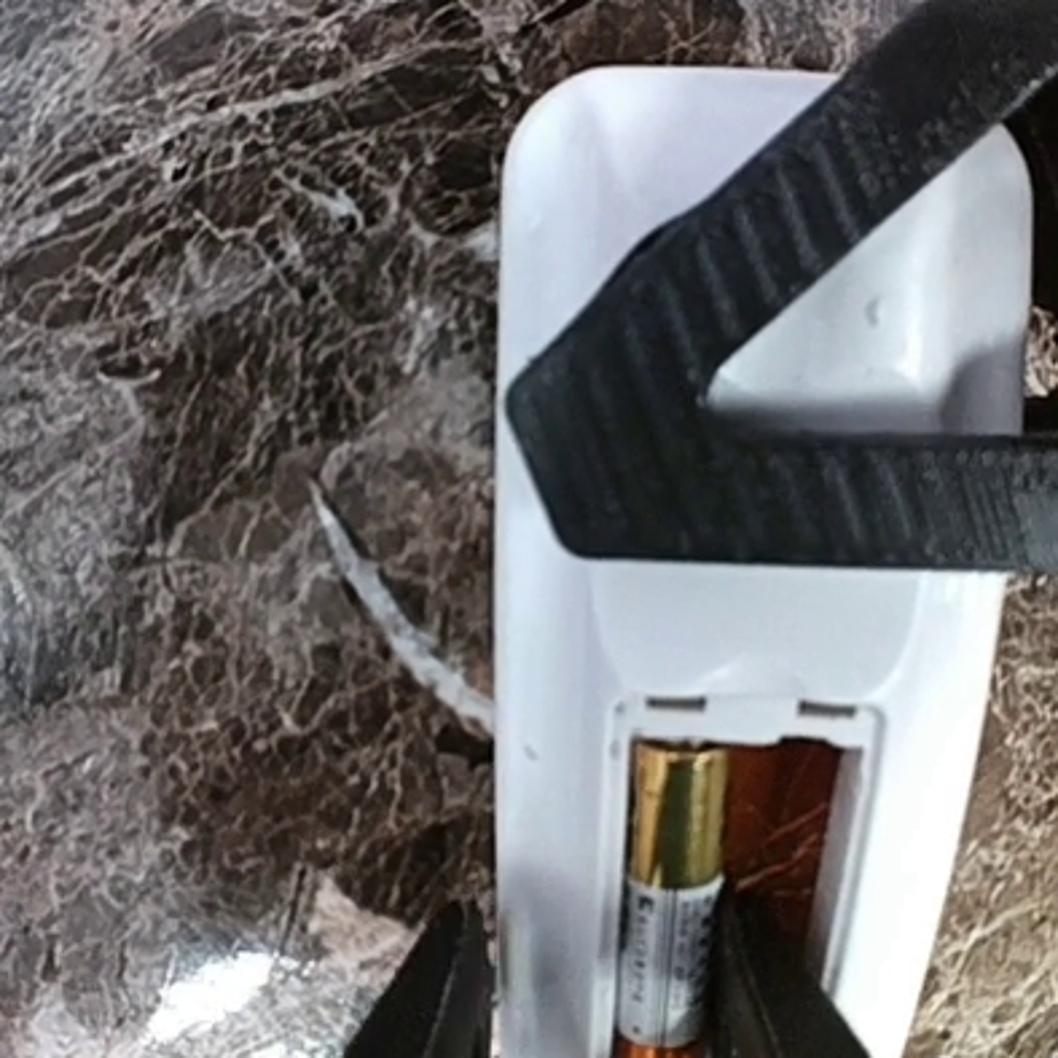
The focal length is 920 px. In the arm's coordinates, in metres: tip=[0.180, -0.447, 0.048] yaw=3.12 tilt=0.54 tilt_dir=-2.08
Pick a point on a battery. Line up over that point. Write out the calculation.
Battery: at (672, 911)
Spot straight below the gripper: (601, 934)
Gap right in the picture ~ 0.004 m
Gap up in the picture ~ 0.008 m
Picture right, in the arm's axes = (cos(yaw), sin(yaw)) = (cos(3.12), sin(3.12)) = (-1.000, 0.022)
Picture up, in the arm's axes = (-sin(yaw), cos(yaw)) = (-0.022, -1.000)
Move = gap right * picture right + gap up * picture up = 0.004 * (-1.000, 0.022) + 0.008 * (-0.022, -1.000) = (-0.004, -0.008) m
New position = tip + move = (0.180, -0.447) + (-0.004, -0.008) = (0.176, -0.455) m
Distance to move = sqrt((-0.004)**2 + (-0.008)**2) = 0.009 m
Lined up to begin with (within 0.02 m)? 0.009 < 0.02, so yes
